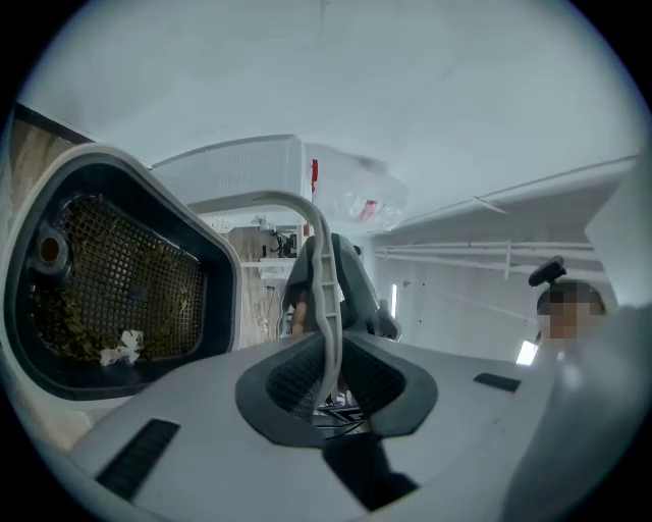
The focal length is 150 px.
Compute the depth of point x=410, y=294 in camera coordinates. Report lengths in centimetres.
roughly 356cm
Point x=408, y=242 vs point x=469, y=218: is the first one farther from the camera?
yes
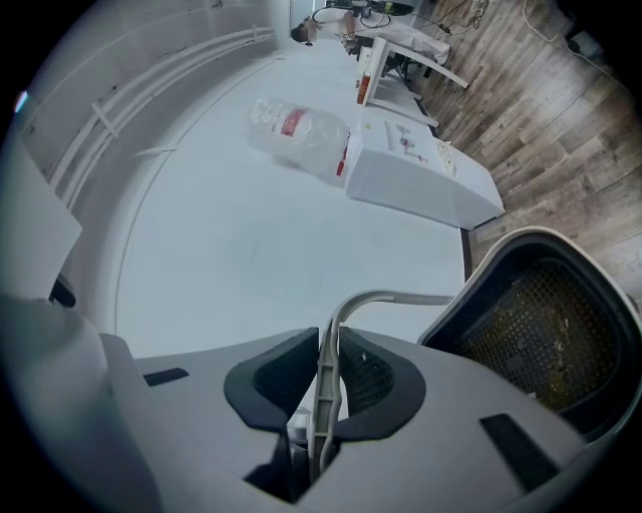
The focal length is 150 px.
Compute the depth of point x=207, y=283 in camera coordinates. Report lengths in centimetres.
roughly 50cm
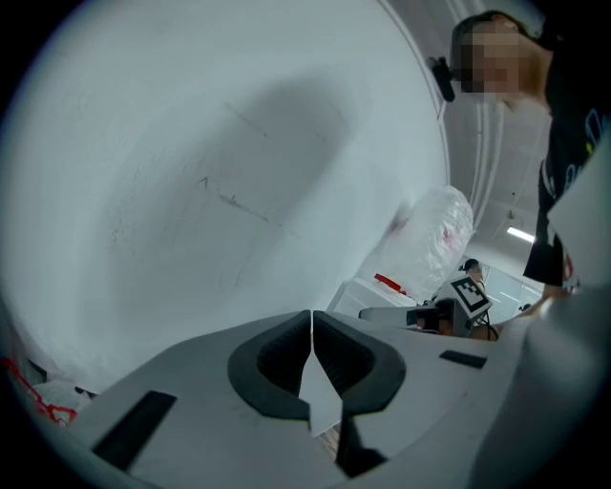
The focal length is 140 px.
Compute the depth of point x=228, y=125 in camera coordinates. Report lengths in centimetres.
roughly 16cm
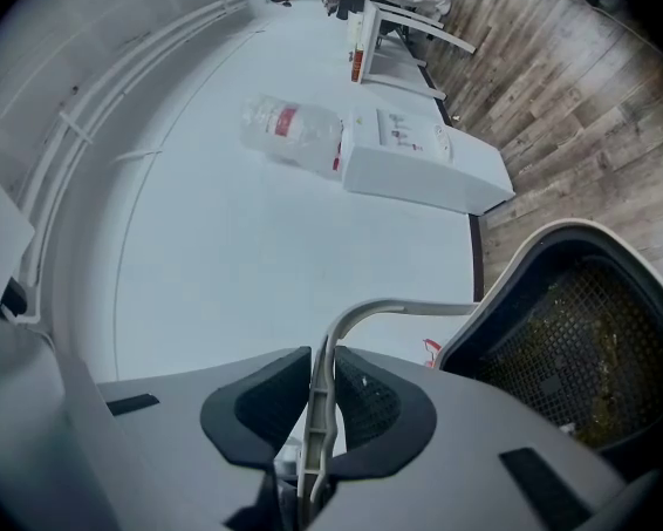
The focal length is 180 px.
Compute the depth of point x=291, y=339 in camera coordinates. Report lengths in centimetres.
roughly 65cm
